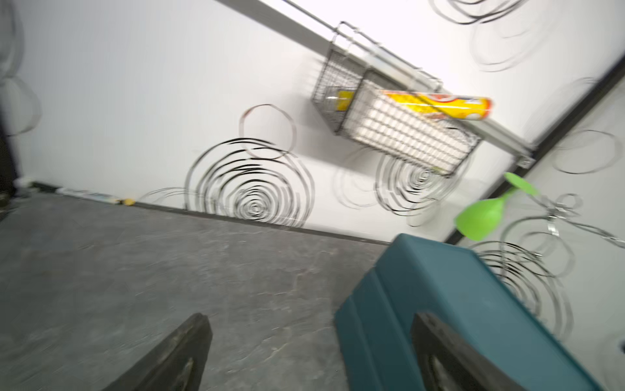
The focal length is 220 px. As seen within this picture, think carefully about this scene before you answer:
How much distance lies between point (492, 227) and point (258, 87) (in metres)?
0.657

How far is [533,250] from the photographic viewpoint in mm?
660

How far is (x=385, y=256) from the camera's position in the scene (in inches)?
13.55

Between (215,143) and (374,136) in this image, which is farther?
(215,143)

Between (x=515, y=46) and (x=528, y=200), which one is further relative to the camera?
(x=528, y=200)

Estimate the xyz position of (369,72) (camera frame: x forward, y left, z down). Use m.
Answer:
(0.403, -0.109, -0.217)

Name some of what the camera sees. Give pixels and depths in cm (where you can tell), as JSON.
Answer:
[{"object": "green goblet", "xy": [483, 216], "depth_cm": 56.8}, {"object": "wire basket", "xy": [396, 135]}]

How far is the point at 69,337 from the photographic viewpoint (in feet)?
0.884

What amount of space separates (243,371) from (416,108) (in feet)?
1.575

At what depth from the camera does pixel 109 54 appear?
1.144 ft

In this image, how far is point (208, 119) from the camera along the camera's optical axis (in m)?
0.437

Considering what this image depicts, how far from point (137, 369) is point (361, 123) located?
31.0 centimetres

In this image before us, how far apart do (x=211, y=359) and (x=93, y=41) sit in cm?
48.3

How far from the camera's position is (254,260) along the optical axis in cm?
46.7

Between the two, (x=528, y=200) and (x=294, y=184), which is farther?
(x=528, y=200)

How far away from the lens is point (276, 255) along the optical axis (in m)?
0.500

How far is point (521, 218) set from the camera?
69.9 cm

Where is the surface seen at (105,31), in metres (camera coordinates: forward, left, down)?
(0.334, 0.314, -0.239)
